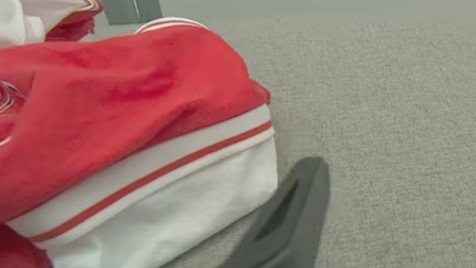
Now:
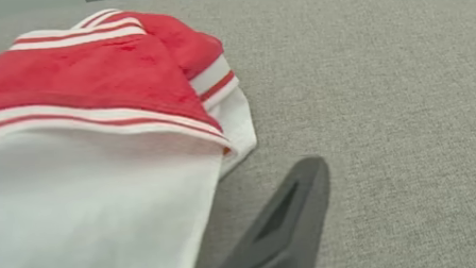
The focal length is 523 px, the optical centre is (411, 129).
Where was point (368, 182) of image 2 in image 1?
[375, 245]
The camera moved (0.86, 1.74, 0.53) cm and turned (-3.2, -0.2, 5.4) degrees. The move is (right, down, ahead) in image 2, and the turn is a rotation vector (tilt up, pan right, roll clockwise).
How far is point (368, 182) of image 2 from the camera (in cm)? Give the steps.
Match in image 1: (375, 245)
Lens distortion: small
Corrected for the turn = (375, 245) rotated by (3.2, 0.2, -5.4) degrees = (387, 217)
Shift in y = 217 − 182 = 35 px
Pixels from centre = 217 − 129 = 88 px
Depth = (focal length × move down − pixels from centre × move ahead) ÷ shift = (523 × 1.74 − 88 × 0.53) ÷ 35 = (910.02 − 46.64) ÷ 35 = 863.38 ÷ 35 = 24.7 cm
